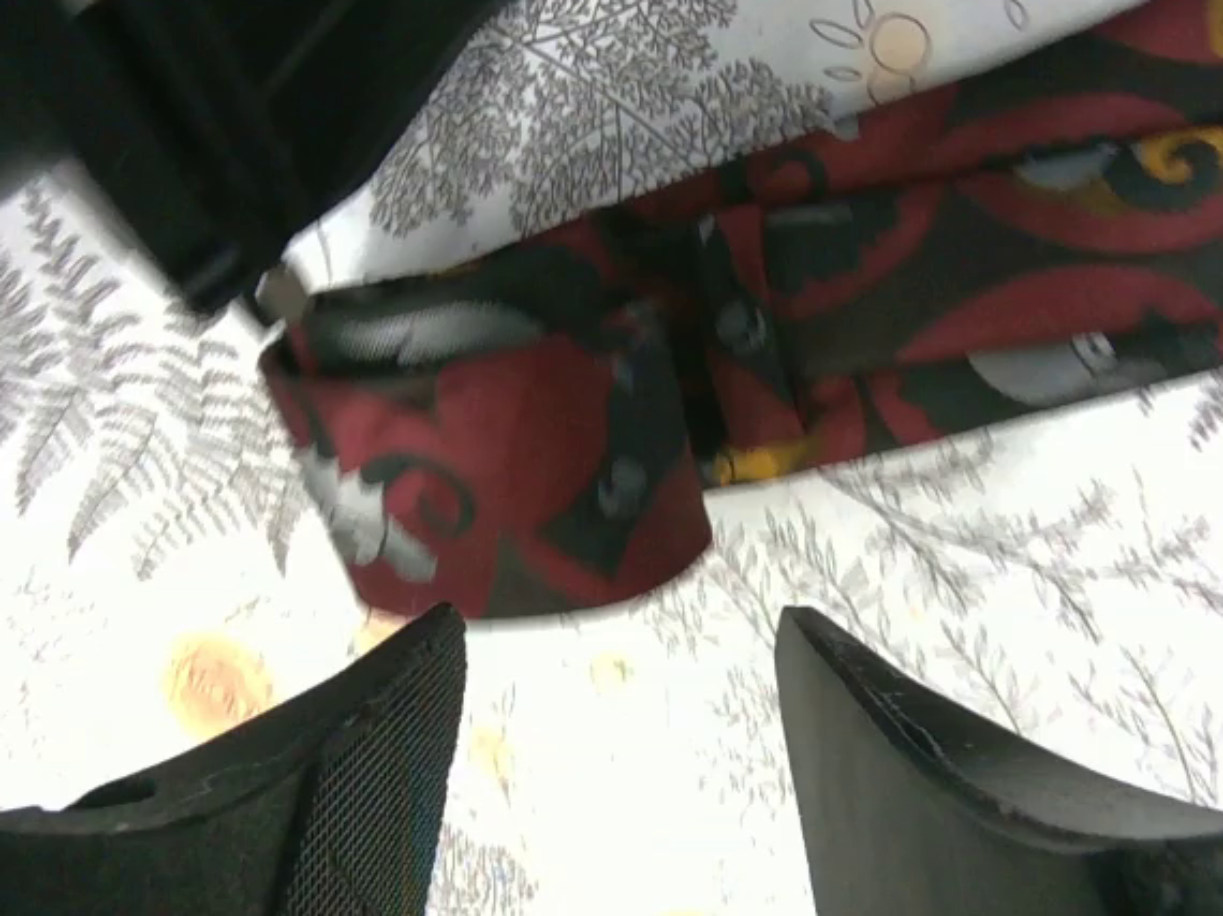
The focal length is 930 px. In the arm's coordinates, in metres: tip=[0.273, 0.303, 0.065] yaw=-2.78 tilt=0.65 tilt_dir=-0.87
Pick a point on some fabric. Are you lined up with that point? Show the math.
Fabric: at (936, 273)
Where the gripper would land, going straight down: (642, 599)
Gap right in the picture: about 0.047 m
Gap up in the picture: about 0.055 m
Picture right, in the arm's axes = (cos(yaw), sin(yaw)) = (cos(-2.78), sin(-2.78)) = (-0.935, -0.354)
Picture up, in the arm's axes = (-sin(yaw), cos(yaw)) = (0.354, -0.935)
Move = gap right * picture right + gap up * picture up = 0.047 * (-0.935, -0.354) + 0.055 * (0.354, -0.935) = (-0.024, -0.068) m
Goal = tip + move = (0.273, 0.303) + (-0.024, -0.068) = (0.249, 0.235) m
Distance to move = sqrt((-0.024)^2 + (-0.068)^2) = 0.072 m
Lined up (within 0.02 m)? 0.072 >= 0.02, so no
